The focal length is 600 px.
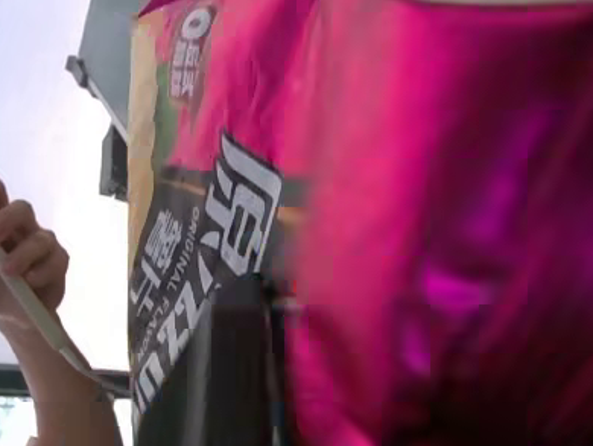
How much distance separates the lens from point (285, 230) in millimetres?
97

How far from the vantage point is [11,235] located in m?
0.445

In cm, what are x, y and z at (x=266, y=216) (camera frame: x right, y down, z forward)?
(-0.5, -0.1, 10.3)

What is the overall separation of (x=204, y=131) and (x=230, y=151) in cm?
1.3

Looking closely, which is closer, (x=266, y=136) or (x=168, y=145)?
(x=266, y=136)

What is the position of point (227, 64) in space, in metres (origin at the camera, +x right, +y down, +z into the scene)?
(-0.014, -0.031, 0.118)

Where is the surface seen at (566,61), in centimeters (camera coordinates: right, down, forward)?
(3.6, -2.1, 8.3)

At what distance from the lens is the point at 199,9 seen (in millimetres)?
135

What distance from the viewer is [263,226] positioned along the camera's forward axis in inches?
4.07

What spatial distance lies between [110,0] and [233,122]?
494 mm

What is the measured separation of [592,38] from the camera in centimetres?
8.2

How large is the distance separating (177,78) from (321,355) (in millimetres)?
91

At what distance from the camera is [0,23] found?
0.822 meters

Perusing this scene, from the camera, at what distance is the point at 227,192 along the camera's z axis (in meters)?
0.114

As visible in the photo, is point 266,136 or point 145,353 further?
point 145,353

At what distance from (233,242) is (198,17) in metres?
0.056

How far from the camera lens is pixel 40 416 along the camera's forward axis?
591 mm

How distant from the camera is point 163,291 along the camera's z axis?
0.131 meters
